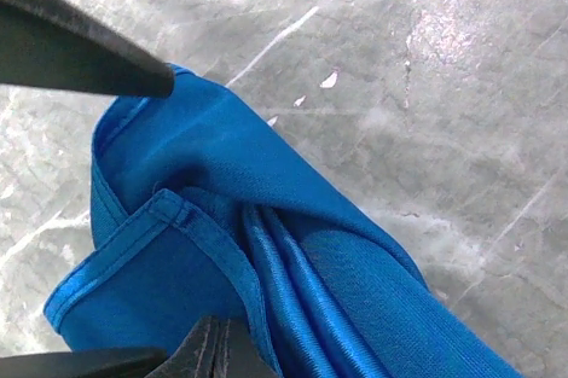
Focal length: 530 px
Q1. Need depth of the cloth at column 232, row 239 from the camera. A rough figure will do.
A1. It's 6 inches away.

